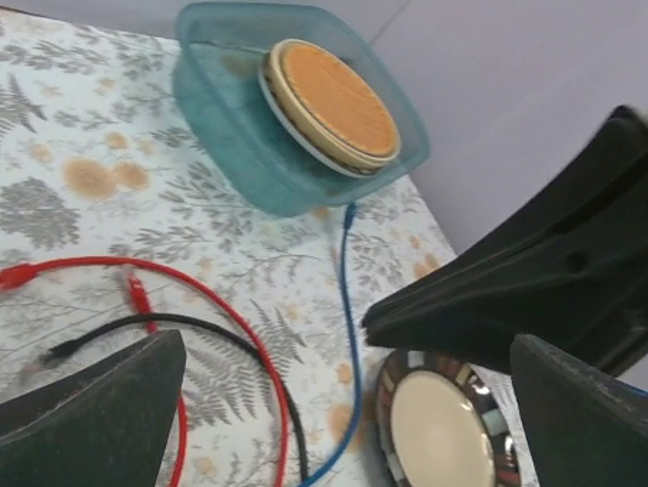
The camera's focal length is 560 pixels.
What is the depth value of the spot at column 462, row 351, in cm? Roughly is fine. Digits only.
22
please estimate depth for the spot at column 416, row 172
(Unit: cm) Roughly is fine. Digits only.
90
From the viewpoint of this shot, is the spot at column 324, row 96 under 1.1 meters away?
yep
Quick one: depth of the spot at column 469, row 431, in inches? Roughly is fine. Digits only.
24
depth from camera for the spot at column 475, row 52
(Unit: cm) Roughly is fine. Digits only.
82
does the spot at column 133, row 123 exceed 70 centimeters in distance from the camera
nope
